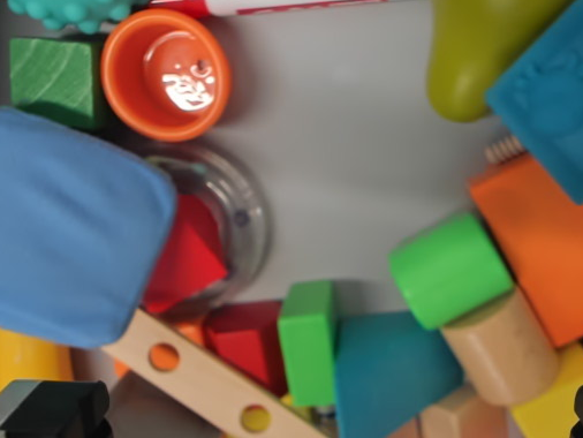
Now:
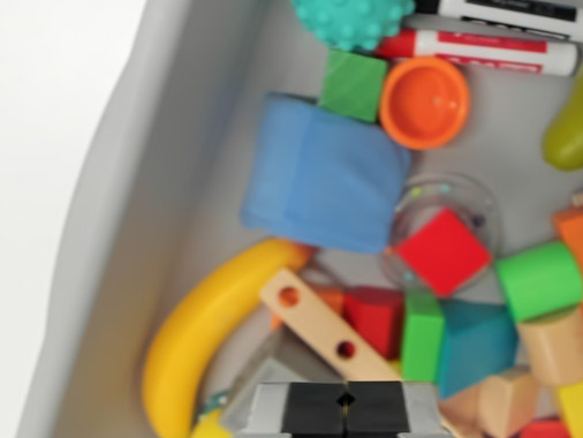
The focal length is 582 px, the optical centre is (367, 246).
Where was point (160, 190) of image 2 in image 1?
out of view
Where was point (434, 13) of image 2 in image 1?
out of view
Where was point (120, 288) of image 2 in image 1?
out of view
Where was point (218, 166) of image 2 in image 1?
hidden
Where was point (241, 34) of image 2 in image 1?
out of view
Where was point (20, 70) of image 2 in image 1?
out of view
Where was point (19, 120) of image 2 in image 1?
out of view
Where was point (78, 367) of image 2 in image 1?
out of view
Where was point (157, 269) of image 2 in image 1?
out of view
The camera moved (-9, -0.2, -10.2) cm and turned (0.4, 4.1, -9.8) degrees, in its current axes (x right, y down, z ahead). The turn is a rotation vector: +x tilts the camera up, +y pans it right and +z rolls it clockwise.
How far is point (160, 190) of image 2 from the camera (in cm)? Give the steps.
Match in image 1: out of view, so can't triangulate
Estimated depth ≈ 30.4 cm
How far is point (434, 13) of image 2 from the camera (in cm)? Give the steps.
Match in image 1: out of view, so can't triangulate
Estimated depth ≈ 33.7 cm
